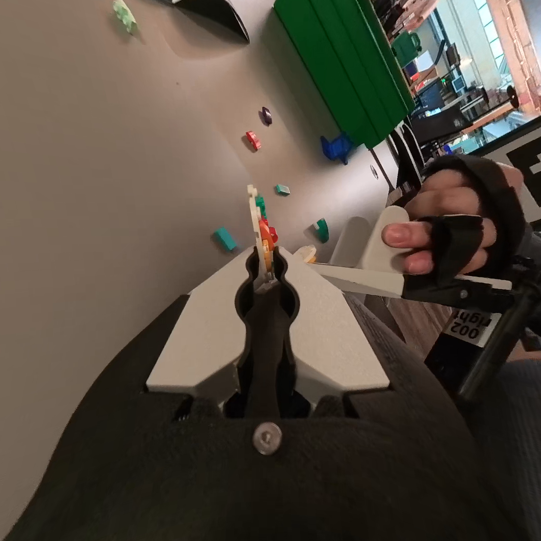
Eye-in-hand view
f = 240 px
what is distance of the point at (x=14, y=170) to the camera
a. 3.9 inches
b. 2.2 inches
a
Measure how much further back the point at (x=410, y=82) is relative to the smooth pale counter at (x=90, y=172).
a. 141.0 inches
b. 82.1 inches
a
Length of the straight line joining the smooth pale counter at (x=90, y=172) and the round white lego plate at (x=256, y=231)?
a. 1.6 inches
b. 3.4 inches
b
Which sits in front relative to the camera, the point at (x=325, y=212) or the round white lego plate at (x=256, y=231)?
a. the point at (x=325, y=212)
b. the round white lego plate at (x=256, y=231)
b
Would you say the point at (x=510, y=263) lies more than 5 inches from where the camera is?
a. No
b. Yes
b
